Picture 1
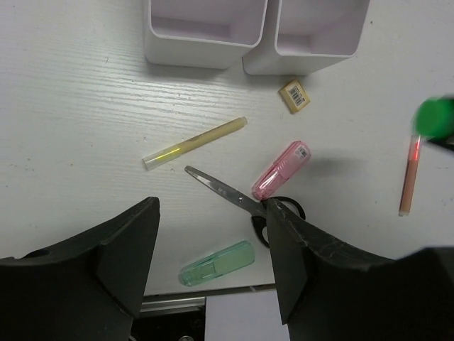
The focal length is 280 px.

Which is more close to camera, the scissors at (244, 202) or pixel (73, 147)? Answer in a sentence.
Pixel (73, 147) is the nearer one.

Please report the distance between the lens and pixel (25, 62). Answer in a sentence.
The depth is 24.6 cm.

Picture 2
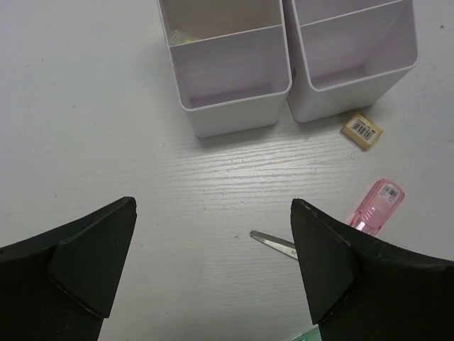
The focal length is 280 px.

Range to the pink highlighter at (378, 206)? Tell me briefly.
Maybe 26.0 cm.

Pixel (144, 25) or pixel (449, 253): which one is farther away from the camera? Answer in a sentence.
I think pixel (144, 25).

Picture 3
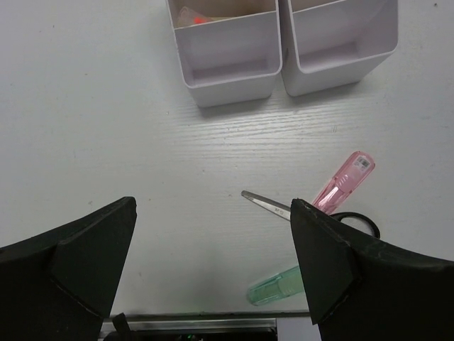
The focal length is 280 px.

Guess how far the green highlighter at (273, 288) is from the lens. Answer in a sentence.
I'd estimate 30.7 cm.

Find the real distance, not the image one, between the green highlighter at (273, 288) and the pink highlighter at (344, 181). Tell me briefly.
About 14.1 cm, straight-line.

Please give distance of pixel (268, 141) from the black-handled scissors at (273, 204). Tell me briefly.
Somewhere around 7.4 cm.

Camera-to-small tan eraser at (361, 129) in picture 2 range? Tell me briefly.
About 27.7 cm from the camera.

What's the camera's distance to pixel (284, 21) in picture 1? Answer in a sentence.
The camera is 29.1 cm from pixel (284, 21) in picture 1.

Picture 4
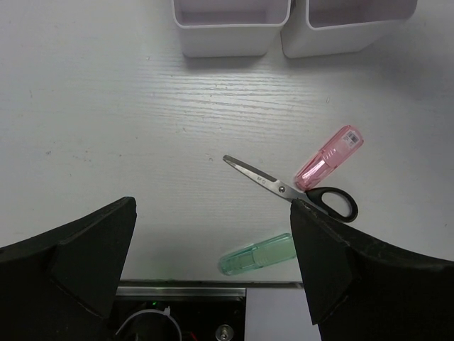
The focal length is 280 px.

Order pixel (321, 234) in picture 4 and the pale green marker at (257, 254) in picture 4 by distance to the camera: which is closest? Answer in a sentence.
Pretty sure it's pixel (321, 234) in picture 4.

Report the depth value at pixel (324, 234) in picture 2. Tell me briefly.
9.9 cm, roughly.

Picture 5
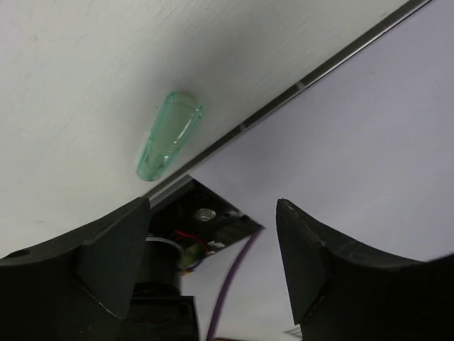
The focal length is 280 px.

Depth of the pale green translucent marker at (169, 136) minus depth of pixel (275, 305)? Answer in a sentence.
That's about -29.1 cm.

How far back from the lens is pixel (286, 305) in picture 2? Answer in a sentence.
Its depth is about 25.8 cm.

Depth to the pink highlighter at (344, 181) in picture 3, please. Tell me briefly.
About 30.5 cm from the camera.

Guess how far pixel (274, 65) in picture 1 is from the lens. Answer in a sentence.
Its depth is about 28.2 cm.

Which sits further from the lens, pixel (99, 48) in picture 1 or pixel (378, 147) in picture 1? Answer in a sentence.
My answer is pixel (378, 147) in picture 1.

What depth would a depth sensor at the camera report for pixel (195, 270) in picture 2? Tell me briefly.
Roughly 27.1 cm from the viewpoint.

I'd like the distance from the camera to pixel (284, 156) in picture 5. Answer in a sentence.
I'd say 24.6 cm.

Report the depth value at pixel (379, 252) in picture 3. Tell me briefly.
Depth: 7.6 cm.

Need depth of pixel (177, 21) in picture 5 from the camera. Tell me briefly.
16.4 cm from the camera.

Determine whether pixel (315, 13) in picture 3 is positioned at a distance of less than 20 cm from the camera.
No

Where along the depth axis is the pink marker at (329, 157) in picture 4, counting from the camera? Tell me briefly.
About 29.4 cm.

